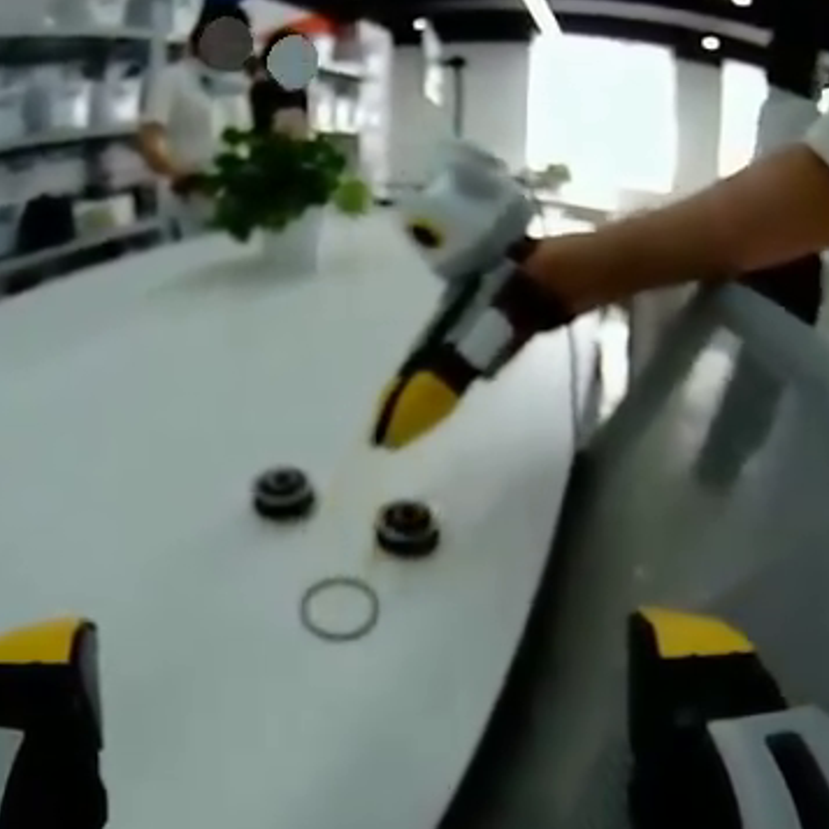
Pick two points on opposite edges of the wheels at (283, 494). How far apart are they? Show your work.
Real size ≈ 4.1 cm
Edge pixels: (254, 494), (314, 494)
Size in pixels = 314 − 254 = 60 px
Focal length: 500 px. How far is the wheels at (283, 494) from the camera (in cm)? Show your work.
Distance from the camera = focal length × real size ÷ size in pixels = 500 × 4.1 ÷ 60 = 34.2 cm
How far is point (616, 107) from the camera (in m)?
3.90
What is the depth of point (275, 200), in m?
0.88
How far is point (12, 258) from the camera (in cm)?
177.5
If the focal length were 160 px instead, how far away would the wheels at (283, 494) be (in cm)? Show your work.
Distance from the camera = focal length × real size ÷ size in pixels = 160 × 4.1 ÷ 60 = 10.9 cm
